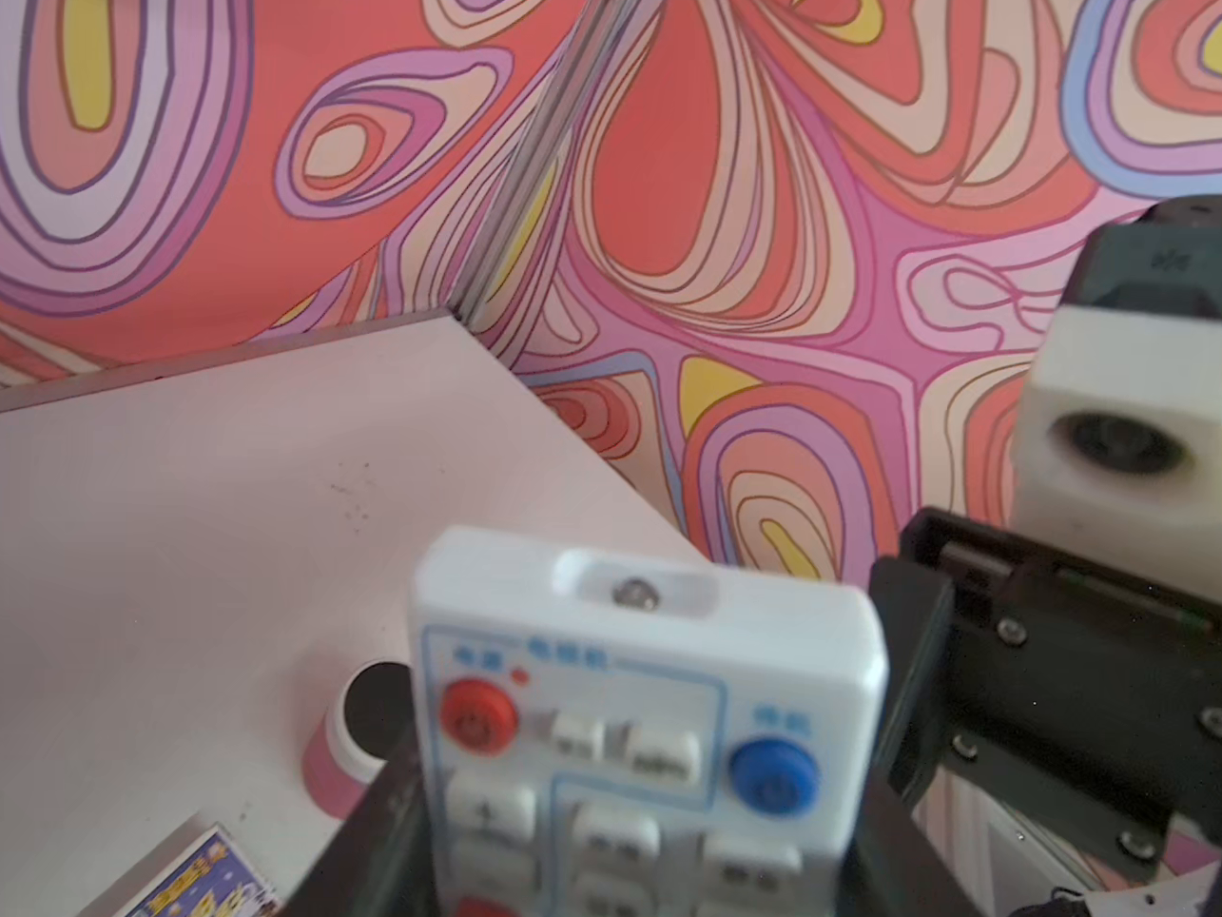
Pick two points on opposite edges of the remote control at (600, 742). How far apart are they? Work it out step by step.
Real size ≈ 4.7 cm
Opposite edges: (420, 742), (870, 742)
Size in pixels = 870 - 420 = 450 px
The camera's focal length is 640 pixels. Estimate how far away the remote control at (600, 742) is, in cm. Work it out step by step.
Distance from the camera = focal length · real size / size in pixels = 640 · 4.7 / 450 = 6.7 cm
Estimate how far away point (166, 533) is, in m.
0.424
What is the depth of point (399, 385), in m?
0.667
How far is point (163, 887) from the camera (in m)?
0.287
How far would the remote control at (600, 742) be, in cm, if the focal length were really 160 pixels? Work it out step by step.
Distance from the camera = focal length · real size / size in pixels = 160 · 4.7 / 450 = 1.7 cm
